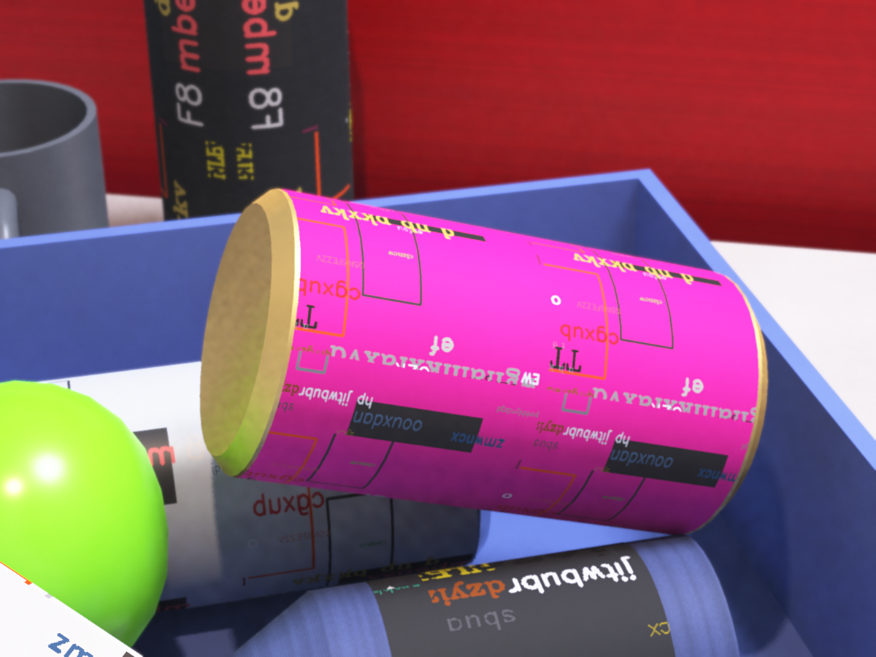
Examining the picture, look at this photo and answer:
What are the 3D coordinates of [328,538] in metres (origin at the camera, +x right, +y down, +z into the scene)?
(-0.029, 0.055, 0.457)

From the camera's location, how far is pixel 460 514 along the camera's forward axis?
0.463 m

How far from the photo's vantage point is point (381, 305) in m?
0.373

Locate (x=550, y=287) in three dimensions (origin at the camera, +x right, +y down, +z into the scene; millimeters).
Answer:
(25, -9, 393)

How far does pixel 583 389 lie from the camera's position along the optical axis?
15.30 inches

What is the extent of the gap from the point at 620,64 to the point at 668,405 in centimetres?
31.7

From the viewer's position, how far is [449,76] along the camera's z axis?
27.74 inches

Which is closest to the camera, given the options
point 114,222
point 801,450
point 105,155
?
point 801,450

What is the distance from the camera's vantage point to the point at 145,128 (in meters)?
0.743

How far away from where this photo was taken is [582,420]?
0.390 metres

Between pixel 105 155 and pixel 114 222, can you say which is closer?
pixel 114 222

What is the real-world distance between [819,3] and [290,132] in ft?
0.688

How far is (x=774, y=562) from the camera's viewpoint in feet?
1.586

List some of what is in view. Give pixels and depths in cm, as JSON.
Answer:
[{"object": "can", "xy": [477, 369], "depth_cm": 38.0}]

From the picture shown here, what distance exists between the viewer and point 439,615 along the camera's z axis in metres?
0.391

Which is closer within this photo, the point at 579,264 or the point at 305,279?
the point at 305,279

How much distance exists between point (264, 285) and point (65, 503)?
0.206 feet

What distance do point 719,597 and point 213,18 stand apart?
0.288 meters
